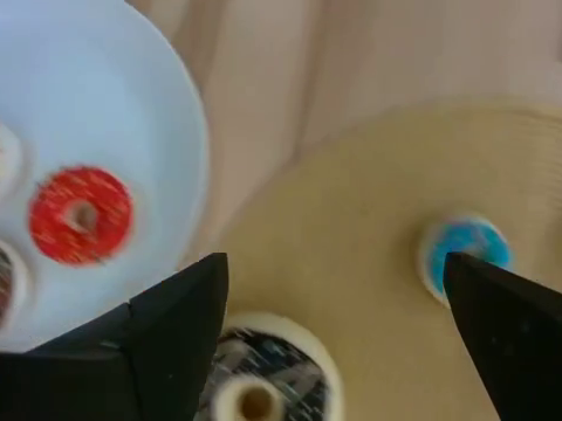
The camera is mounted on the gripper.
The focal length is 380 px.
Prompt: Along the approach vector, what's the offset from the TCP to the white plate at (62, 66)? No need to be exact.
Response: 5 inches

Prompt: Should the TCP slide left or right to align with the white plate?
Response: left

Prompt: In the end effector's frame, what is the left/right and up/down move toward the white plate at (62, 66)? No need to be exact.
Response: 6 inches to the left and 2 inches up

